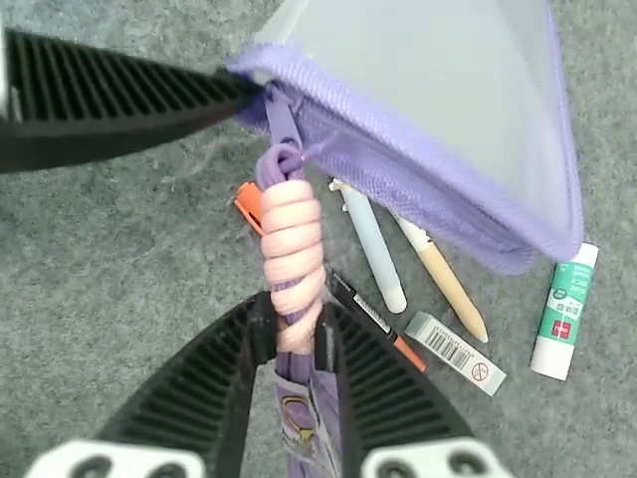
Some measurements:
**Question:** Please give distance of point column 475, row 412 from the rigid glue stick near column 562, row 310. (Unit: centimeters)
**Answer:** 7.9 cm

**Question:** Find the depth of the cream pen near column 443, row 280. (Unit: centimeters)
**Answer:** 25.4 cm

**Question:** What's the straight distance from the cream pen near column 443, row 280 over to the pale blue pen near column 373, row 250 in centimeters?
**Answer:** 4.5 cm

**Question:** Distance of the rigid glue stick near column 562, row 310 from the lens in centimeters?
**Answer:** 26.4 cm

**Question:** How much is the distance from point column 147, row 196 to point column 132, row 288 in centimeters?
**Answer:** 4.6 cm

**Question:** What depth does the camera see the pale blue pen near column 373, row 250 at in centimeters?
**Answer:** 24.5 cm

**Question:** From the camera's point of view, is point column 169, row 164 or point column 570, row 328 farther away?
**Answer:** Point column 570, row 328

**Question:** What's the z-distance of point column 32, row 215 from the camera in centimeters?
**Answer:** 21.1 cm

